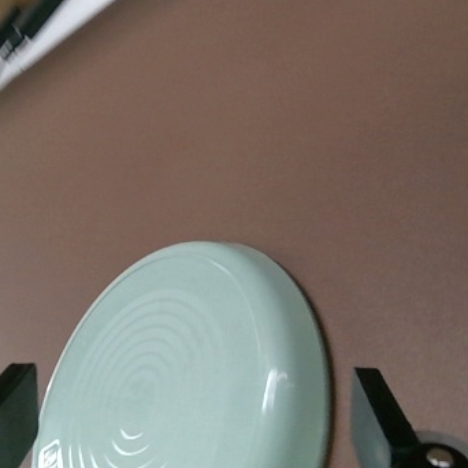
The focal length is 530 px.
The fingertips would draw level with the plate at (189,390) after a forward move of 72 millimeters.
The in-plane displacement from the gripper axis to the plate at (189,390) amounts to 8 millimeters to the left and 41 millimeters down.
